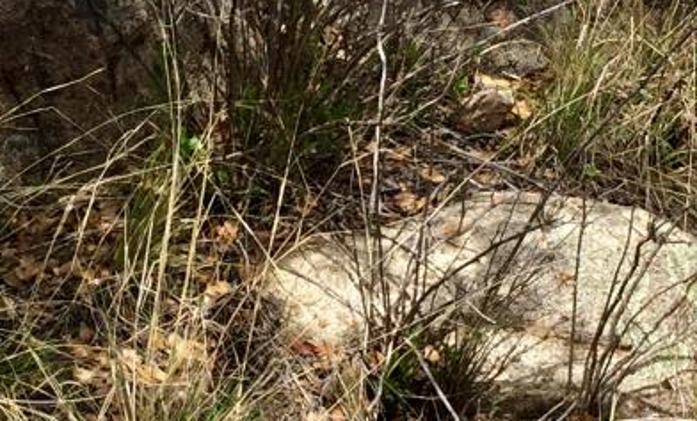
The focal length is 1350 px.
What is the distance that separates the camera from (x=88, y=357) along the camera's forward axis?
11.3 ft

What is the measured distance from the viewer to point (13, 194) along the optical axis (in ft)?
11.7

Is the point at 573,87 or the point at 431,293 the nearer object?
the point at 431,293

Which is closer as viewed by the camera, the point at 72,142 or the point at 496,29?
the point at 72,142

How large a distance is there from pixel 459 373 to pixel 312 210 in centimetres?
68

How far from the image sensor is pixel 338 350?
3.57 metres

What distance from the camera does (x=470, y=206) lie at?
396 centimetres

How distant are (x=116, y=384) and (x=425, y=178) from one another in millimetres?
1465

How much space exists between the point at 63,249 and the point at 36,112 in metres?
0.41

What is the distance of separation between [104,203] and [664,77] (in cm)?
180

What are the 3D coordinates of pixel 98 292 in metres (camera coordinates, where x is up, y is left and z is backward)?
(-0.22, 0.67, -3.56)

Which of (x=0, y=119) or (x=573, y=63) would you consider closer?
(x=0, y=119)

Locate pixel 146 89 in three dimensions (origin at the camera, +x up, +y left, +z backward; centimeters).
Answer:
(35, 59, -391)

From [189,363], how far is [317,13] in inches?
45.5

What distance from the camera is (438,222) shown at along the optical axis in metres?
3.91

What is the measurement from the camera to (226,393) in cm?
334

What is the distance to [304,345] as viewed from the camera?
3.61 meters

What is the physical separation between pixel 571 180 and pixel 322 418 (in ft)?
4.10

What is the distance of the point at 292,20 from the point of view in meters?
3.72

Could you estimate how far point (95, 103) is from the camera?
3855 millimetres

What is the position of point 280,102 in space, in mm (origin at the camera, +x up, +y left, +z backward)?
(301, 191, -3757)
